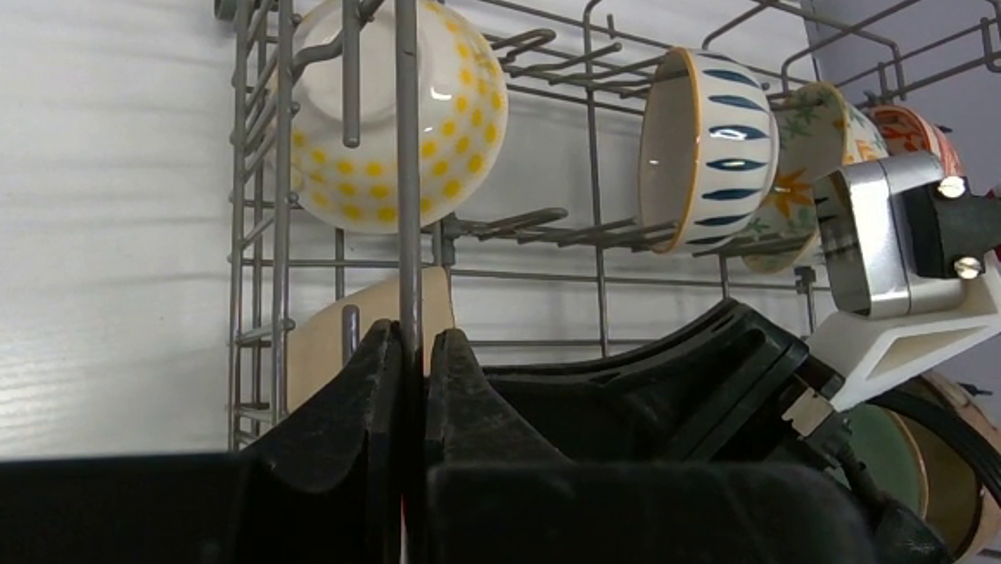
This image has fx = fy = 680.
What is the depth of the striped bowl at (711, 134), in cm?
32.8
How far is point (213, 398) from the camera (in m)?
0.332
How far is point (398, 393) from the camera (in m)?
0.113
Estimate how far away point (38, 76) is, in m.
0.321
